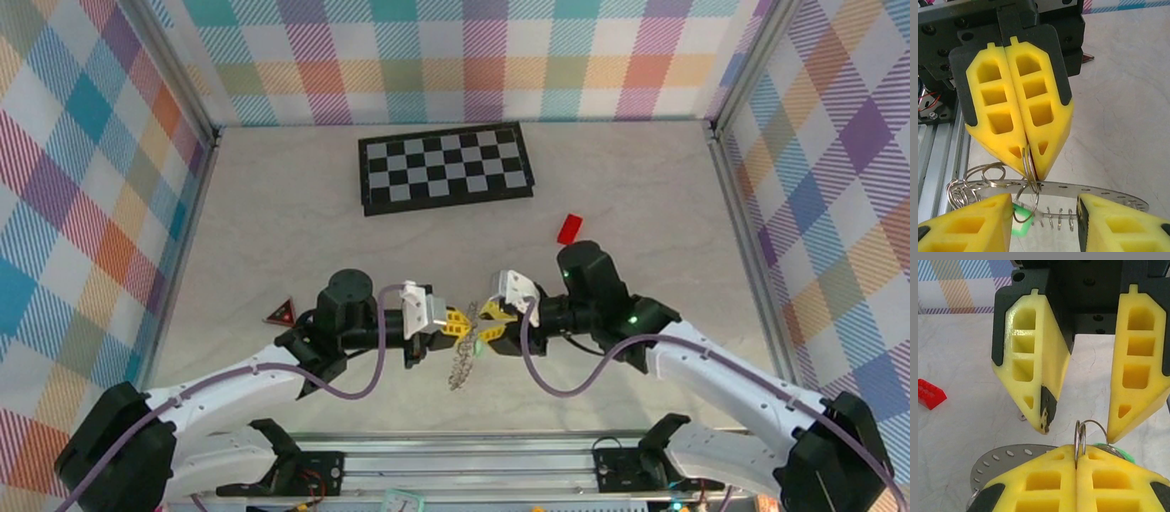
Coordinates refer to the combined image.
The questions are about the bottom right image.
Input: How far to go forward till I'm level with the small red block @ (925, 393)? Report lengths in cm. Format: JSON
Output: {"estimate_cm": 25}
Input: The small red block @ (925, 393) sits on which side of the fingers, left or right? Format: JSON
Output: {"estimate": "left"}
